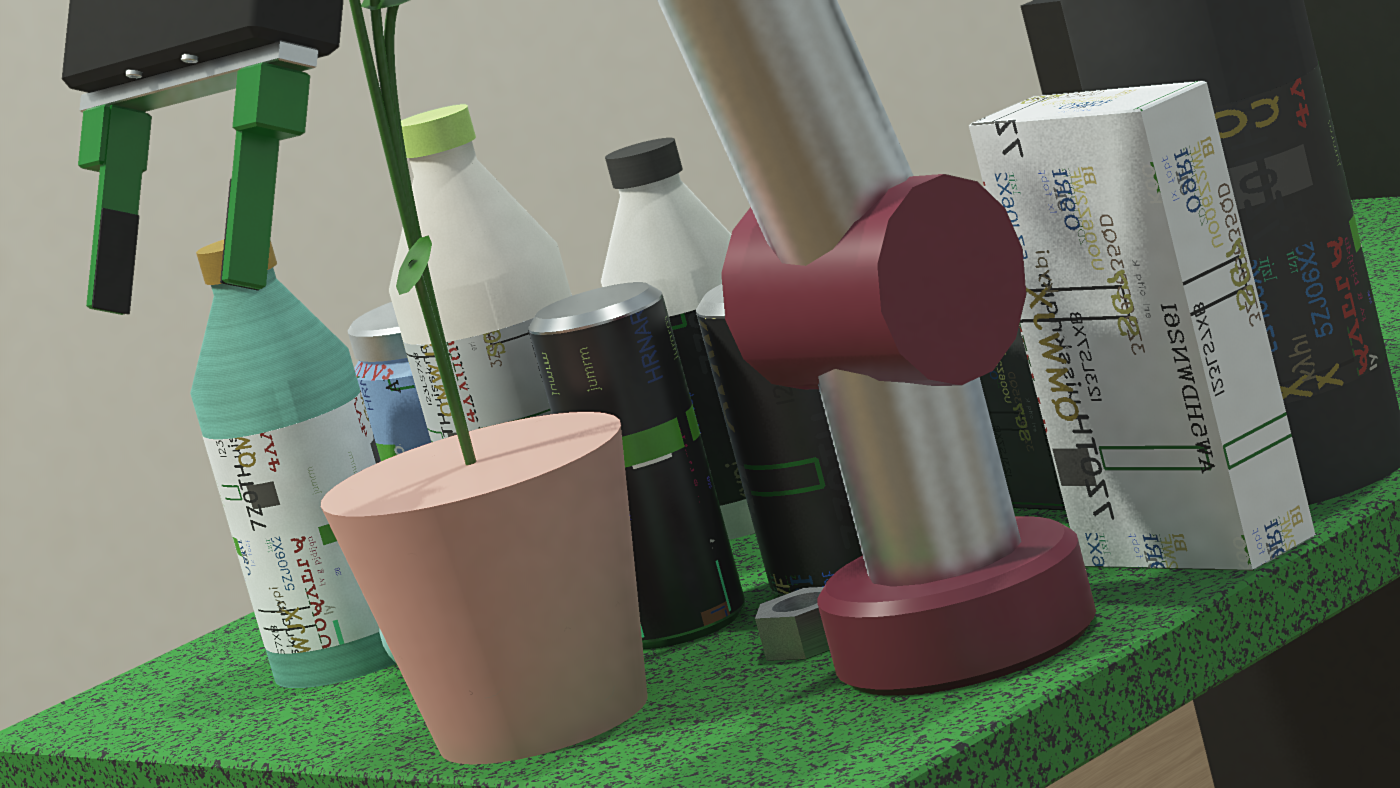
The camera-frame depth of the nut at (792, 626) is 160 centimetres.
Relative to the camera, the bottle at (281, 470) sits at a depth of 173 centimetres.
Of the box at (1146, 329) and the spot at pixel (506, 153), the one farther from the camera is the spot at pixel (506, 153).
